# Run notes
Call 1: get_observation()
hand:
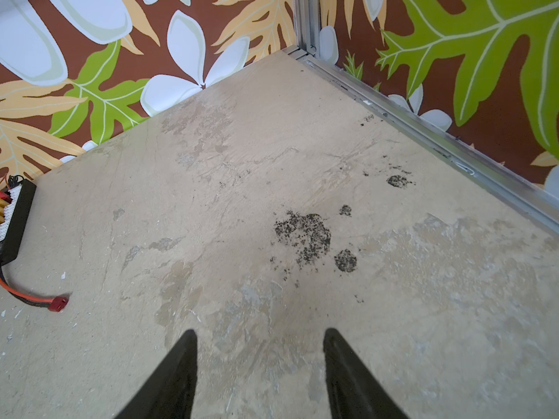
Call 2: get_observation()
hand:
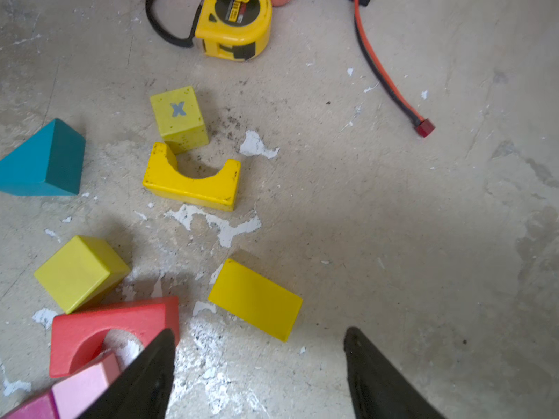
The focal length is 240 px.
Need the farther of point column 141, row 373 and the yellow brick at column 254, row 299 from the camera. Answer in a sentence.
Of point column 141, row 373 and the yellow brick at column 254, row 299, the one with the larger depth is the yellow brick at column 254, row 299.

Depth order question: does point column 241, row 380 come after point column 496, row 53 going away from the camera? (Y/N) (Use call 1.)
N.

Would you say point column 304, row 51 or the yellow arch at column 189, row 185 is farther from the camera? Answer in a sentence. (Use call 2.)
Comparing how far point column 304, row 51 and the yellow arch at column 189, row 185 are from the camera, the farther is point column 304, row 51.

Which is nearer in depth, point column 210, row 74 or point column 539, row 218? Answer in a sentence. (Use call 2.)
Comparing point column 210, row 74 and point column 539, row 218, the smaller distance from the camera belongs to point column 210, row 74.

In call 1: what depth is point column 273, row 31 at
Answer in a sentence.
Relative to the camera, point column 273, row 31 sits at a depth of 44.5 centimeters.

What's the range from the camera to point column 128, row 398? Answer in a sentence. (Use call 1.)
Looking through the camera, point column 128, row 398 is about 17.8 centimeters away.

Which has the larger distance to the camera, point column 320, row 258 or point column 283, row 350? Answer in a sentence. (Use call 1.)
Between point column 320, row 258 and point column 283, row 350, the object deeper in the scene is point column 320, row 258.

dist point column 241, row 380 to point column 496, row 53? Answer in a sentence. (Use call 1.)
The 3D distance between point column 241, row 380 and point column 496, row 53 comes to 35.4 centimeters.

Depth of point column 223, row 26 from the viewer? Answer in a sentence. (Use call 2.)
Measured from the camera, point column 223, row 26 is 17.4 centimeters away.

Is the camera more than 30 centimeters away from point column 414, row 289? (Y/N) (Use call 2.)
N.

